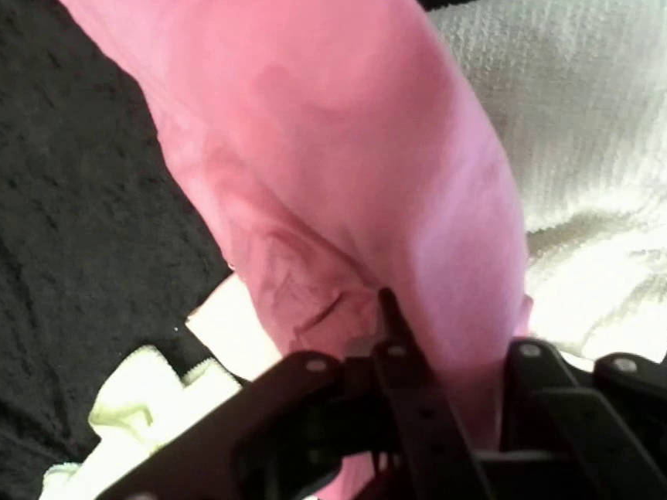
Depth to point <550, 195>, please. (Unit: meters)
Approximately 0.261 meters.
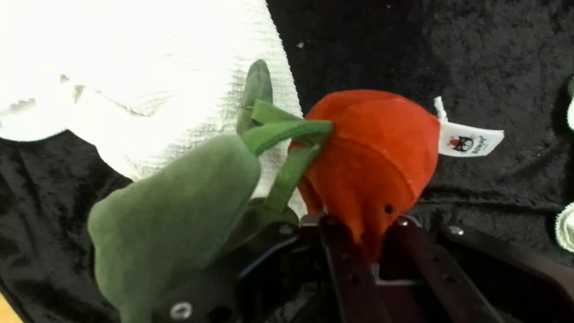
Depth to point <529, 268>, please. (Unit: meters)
Approximately 0.100 meters.
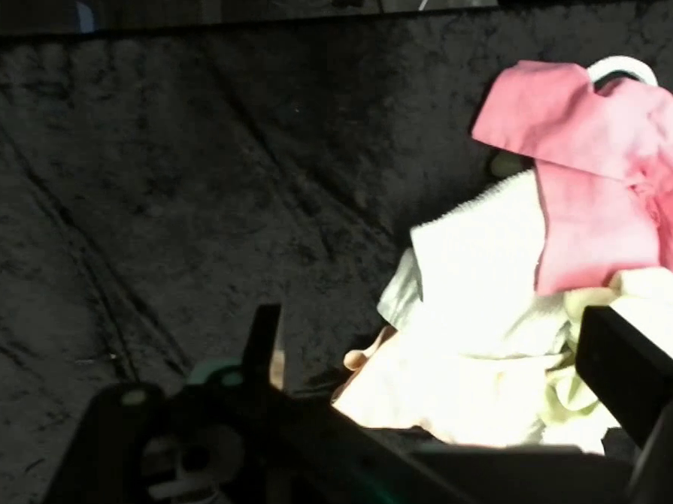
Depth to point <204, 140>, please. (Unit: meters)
Approximately 0.430 meters.
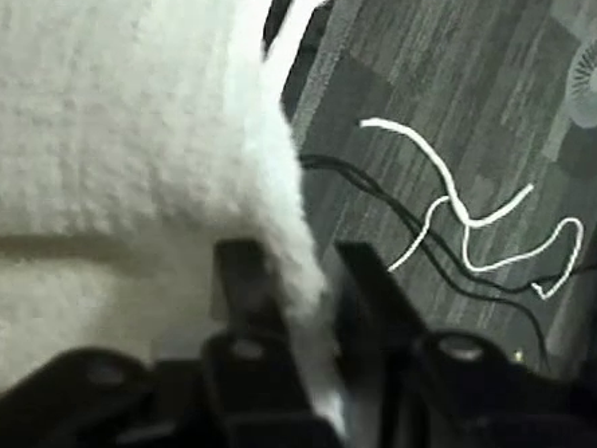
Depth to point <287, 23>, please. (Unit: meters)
Approximately 0.482 meters.
